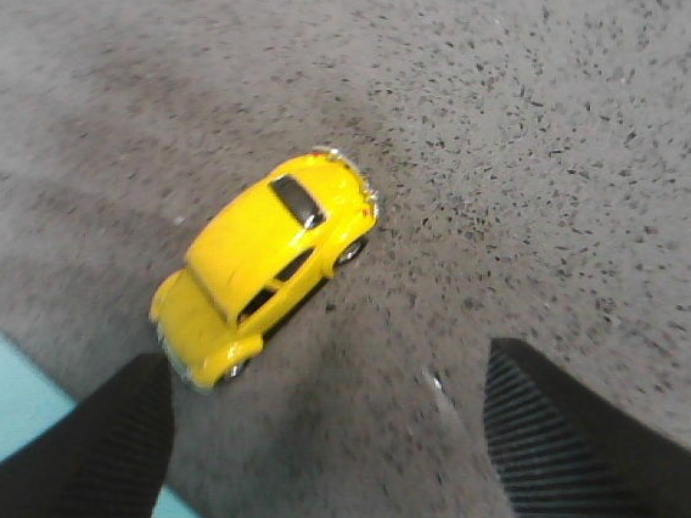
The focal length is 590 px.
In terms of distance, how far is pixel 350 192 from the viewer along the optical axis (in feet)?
0.765

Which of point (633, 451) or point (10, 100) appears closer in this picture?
point (633, 451)

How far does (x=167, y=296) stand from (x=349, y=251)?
0.265 feet

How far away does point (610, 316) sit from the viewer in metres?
0.213

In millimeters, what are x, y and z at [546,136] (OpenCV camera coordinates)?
(77, -47, 227)

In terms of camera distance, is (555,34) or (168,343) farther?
(168,343)

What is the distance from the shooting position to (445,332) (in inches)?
9.17

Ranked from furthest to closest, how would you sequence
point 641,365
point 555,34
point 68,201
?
1. point 68,201
2. point 555,34
3. point 641,365

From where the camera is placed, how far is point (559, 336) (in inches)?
8.59

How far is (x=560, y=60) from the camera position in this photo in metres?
0.228

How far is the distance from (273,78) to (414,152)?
7.9cm

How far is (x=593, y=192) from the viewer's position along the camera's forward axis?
0.219m

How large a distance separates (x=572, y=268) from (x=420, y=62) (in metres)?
0.104

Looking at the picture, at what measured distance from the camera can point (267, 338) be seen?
26.1 cm

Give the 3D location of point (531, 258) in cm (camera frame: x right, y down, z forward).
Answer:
(6.9, 0.0, 22.4)

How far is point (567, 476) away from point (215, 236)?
6.91 inches

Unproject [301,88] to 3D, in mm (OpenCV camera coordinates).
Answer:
(-20, -77, 267)

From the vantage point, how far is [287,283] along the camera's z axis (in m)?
0.233

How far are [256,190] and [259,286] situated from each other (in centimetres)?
3.9

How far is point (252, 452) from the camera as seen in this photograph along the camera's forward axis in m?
0.257

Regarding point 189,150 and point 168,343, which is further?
point 189,150

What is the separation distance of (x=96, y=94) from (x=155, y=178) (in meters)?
0.062

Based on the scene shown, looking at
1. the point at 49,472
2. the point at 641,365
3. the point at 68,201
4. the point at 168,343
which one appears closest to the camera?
the point at 49,472
